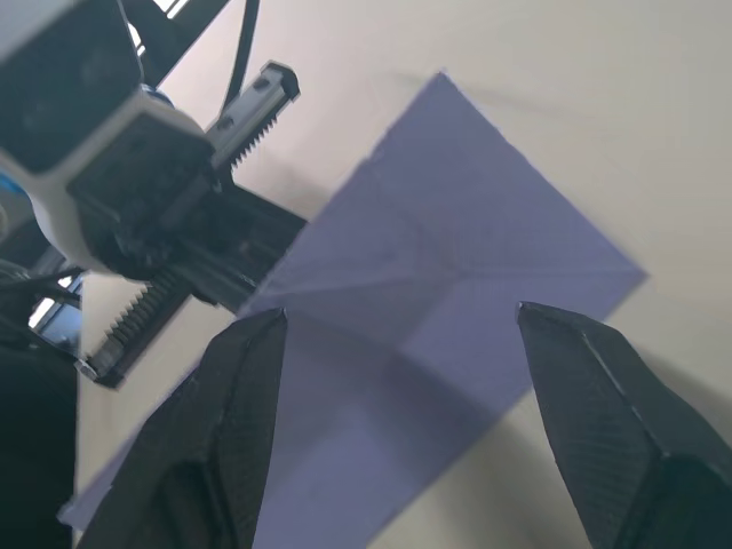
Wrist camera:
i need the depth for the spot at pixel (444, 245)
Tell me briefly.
Maybe 11.3 cm.
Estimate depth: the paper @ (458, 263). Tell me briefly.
Roughly 11.5 cm from the viewpoint.
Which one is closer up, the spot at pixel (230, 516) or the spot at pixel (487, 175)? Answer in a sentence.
It's the spot at pixel (230, 516).
